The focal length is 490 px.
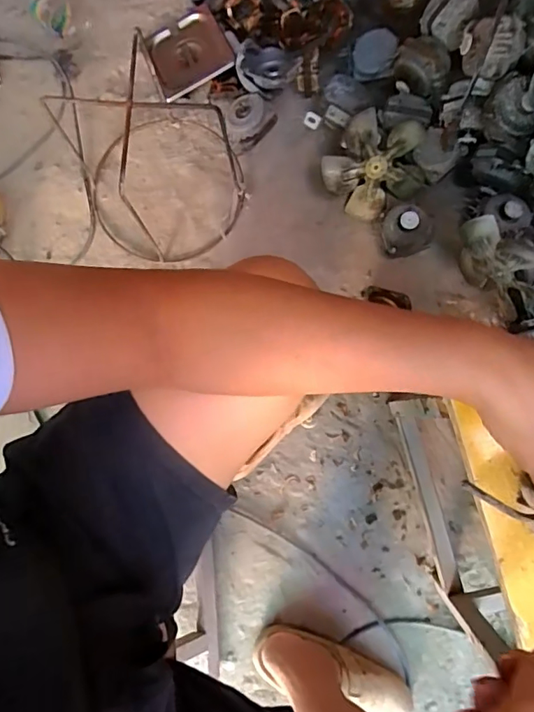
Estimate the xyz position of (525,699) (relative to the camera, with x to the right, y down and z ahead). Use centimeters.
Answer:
(12.5, 16.6, 24.2)

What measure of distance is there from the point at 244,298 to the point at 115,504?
0.194 metres

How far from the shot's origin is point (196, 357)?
29.7 cm

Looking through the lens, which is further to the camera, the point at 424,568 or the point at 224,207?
the point at 224,207

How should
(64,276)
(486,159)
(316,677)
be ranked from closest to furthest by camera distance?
(64,276) → (316,677) → (486,159)

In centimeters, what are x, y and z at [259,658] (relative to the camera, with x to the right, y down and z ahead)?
(-1.1, 46.4, 76.6)

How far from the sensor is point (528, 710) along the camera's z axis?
23.7 cm

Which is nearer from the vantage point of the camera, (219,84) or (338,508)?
(338,508)

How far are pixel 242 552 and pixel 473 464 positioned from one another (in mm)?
504

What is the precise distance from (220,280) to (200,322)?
30 mm

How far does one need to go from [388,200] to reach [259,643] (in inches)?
30.68

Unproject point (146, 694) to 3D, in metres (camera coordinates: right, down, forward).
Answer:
(-0.087, 0.245, 0.362)

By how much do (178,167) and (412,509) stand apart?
2.447 ft

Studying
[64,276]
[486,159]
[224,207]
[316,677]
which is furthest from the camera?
[224,207]

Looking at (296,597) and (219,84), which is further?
(219,84)

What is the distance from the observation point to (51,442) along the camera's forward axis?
1.283 feet

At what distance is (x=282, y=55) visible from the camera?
2.848 ft

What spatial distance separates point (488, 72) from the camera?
728 millimetres

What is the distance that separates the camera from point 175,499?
388 millimetres

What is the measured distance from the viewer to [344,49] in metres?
0.902

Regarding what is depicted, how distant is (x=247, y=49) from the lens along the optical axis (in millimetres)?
880

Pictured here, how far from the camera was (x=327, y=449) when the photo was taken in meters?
0.832

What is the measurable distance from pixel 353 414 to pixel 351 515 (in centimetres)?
16.5
